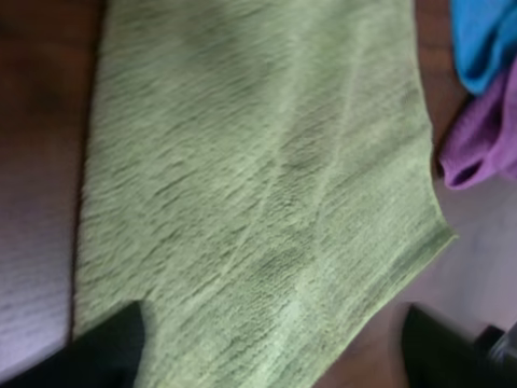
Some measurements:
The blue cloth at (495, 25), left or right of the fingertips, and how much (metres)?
About 0.209m to the right, I think.
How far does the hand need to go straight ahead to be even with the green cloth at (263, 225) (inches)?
Roughly 4.3in.
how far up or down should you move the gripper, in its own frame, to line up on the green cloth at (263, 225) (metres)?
It's 0.037m down in the gripper's frame.
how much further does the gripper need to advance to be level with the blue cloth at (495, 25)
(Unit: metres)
About 0.285m along the axis.
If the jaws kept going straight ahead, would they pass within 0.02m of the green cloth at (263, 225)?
no
